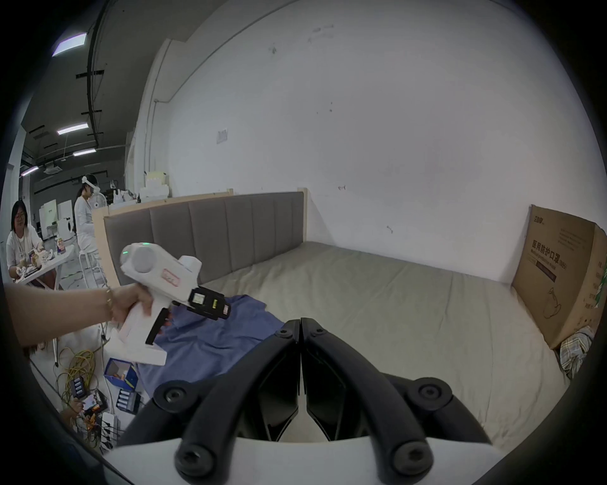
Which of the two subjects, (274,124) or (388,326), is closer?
(388,326)

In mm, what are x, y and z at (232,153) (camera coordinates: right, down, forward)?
(-702, -891, 1557)

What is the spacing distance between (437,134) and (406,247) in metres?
0.677

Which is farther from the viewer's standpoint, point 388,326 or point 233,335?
point 388,326

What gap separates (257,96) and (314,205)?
1.175 m

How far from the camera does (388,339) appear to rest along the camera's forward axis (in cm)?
41.2

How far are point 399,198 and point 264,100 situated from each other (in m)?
1.348

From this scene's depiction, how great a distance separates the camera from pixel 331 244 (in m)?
1.225

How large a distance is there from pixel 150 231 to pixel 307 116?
1179 millimetres

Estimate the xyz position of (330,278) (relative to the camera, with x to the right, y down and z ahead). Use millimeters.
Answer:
(116, 153, 755)

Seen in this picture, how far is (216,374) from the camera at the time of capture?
0.296m

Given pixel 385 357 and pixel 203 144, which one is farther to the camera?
pixel 203 144

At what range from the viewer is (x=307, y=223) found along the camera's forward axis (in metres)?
1.292

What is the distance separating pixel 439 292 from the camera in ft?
1.979

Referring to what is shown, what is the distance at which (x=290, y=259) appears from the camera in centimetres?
95.6

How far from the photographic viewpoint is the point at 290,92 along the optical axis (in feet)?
3.507

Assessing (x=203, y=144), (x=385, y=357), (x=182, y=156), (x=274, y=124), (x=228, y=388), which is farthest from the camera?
(x=182, y=156)

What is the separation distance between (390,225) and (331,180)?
46.8cm

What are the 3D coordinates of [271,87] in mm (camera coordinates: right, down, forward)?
(-277, -1329, 1139)

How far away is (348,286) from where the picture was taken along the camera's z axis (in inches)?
27.37

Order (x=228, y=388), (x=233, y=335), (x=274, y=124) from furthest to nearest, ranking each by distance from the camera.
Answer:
(x=274, y=124) > (x=233, y=335) > (x=228, y=388)

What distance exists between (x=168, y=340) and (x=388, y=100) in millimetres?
1458

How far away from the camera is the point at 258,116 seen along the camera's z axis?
128.9 cm
